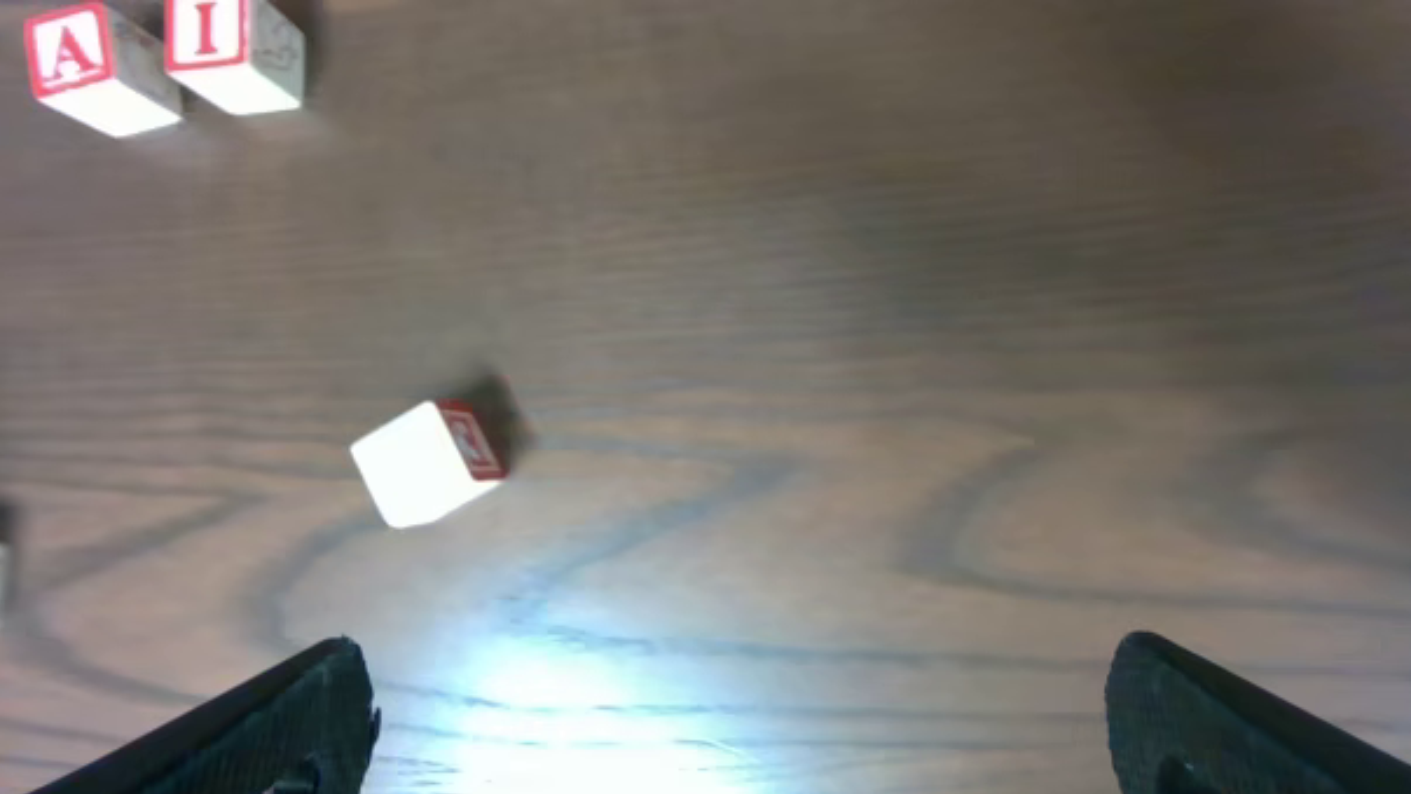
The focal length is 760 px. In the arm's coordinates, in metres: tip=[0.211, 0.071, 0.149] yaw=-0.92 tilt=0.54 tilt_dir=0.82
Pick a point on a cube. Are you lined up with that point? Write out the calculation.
Cube: at (431, 464)
Spot straight below the gripper: (776, 573)
Gap right in the picture ≈ -0.107 m
Gap up in the picture ≈ 0.034 m
Picture right, in the arm's axes = (cos(yaw), sin(yaw)) = (cos(-0.92), sin(-0.92)) = (0.606, -0.796)
Picture up, in the arm's axes = (-sin(yaw), cos(yaw)) = (0.796, 0.606)
Move = gap right × picture right + gap up × picture up = -0.107 × (0.606, -0.796) + 0.034 × (0.796, 0.606) = (-0.038, 0.106) m
Goal = tip + move = (0.211, 0.071) + (-0.038, 0.106) = (0.173, 0.177) m
Length of the move = √((-0.038)² + 0.106²) = 0.113 m
Lined up (within 0.02 m)? 0.113 ≥ 0.02, so no
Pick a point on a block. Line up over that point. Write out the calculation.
Block: at (232, 57)
Spot straight below the gripper: (776, 573)
Gap right in the picture ≈ -0.182 m
Gap up in the picture ≈ 0.170 m
Picture right, in the arm's axes = (cos(yaw), sin(yaw)) = (cos(-0.92), sin(-0.92)) = (0.606, -0.796)
Picture up, in the arm's axes = (-sin(yaw), cos(yaw)) = (0.796, 0.606)
Move = gap right × picture right + gap up × picture up = -0.182 × (0.606, -0.796) + 0.170 × (0.796, 0.606) = (0.025, 0.248) m
Goal = tip + move = (0.211, 0.071) + (0.025, 0.248) = (0.236, 0.319) m
Length of the move = √(0.025² + 0.248²) = 0.249 m
Lined up already (within 0.02 m)? 0.249 ≥ 0.02, so no
